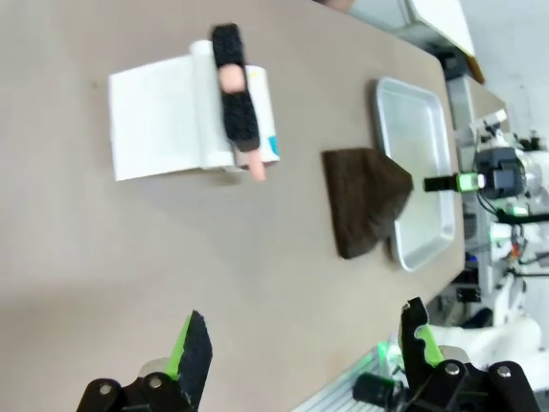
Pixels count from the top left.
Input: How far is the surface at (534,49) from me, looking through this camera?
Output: Maybe 2490 millimeters.
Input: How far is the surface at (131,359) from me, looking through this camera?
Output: Maybe 295 millimeters.
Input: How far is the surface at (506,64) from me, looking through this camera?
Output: Maybe 2791 millimeters.
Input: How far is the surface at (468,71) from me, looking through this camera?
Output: Maybe 2871 millimeters.
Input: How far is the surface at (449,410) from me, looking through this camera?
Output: Maybe 78 millimeters.
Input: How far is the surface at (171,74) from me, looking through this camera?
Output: Maybe 284 millimeters.
